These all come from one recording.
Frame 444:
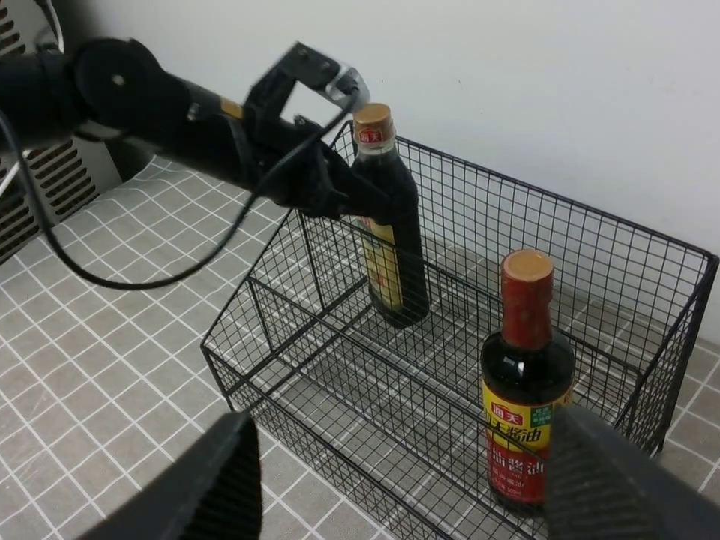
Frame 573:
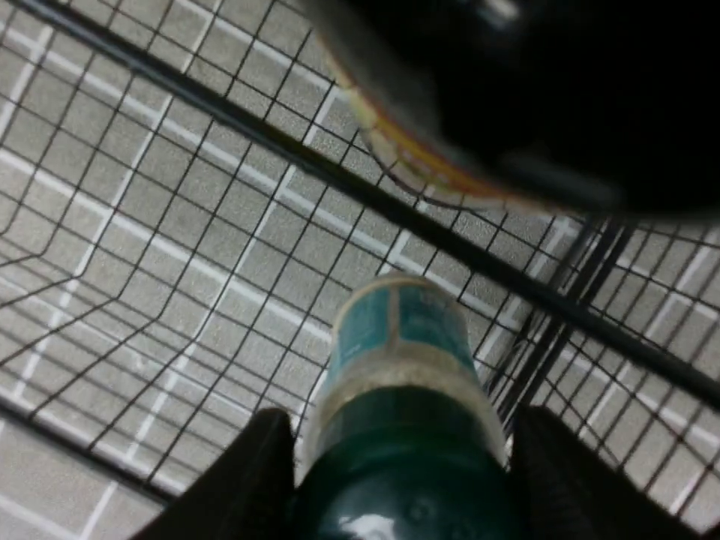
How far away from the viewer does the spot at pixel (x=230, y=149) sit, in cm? 27.1 centimetres.
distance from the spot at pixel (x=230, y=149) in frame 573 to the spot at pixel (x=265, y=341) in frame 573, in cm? 7.9 centimetres.
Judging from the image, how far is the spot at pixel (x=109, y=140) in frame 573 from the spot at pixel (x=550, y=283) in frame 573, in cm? 18.4 centimetres.
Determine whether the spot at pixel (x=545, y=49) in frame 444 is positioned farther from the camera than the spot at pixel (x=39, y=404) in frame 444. No.
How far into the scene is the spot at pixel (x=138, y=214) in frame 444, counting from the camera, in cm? 111.2 centimetres.
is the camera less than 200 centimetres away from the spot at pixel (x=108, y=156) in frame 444 Yes.
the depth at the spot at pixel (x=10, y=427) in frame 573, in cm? 29.3 centimetres.
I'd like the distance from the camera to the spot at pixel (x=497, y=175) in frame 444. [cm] 70.7 centimetres.
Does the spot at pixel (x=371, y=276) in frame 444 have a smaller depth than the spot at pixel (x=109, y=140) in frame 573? No.
